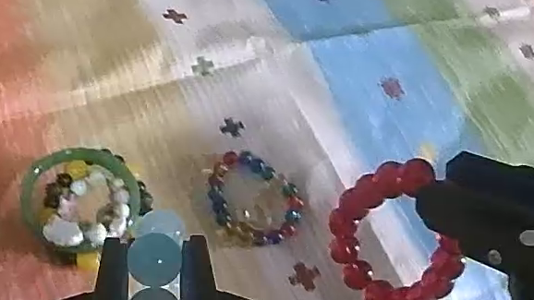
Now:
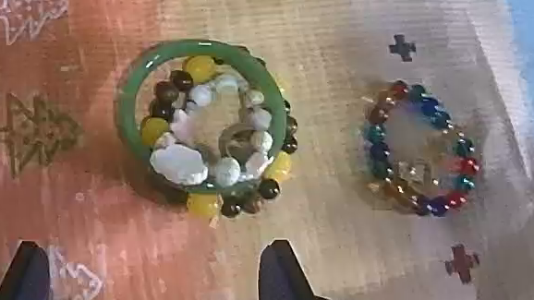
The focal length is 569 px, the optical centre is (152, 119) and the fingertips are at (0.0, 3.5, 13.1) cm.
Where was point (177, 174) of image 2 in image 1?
[61, 239]
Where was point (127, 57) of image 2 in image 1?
[23, 169]
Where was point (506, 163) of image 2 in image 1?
[331, 195]
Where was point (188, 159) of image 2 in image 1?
[67, 228]
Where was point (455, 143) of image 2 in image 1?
[282, 188]
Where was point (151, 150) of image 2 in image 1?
[43, 226]
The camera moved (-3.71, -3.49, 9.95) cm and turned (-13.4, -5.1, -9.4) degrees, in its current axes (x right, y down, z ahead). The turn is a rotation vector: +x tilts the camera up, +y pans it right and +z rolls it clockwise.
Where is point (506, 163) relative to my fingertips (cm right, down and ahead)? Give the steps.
In image 1: (331, 195)
Lens distortion: too large to triangulate
Estimated depth ≈ 25.5 cm
Right of the camera ≈ 18.5 cm
Down from the camera ≈ 2.3 cm
From the fingertips = (right, down, depth) − fingertips = (18.5, 2.3, 25.5) − (0.0, 3.5, 13.1) = (18.5, -1.2, 12.4) cm
If I closed now, would that point be between the fingertips? no
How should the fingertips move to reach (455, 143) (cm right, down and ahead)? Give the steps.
In image 1: (282, 188)
Lens distortion: too large to triangulate
Estimated depth ≈ 25.9 cm
Right of the camera ≈ 15.3 cm
Down from the camera ≈ 1.2 cm
From the fingertips = (right, down, depth) − fingertips = (15.3, 1.2, 25.9) − (0.0, 3.5, 13.1) = (15.3, -2.3, 12.8) cm
If I closed now, would that point be between the fingertips? no
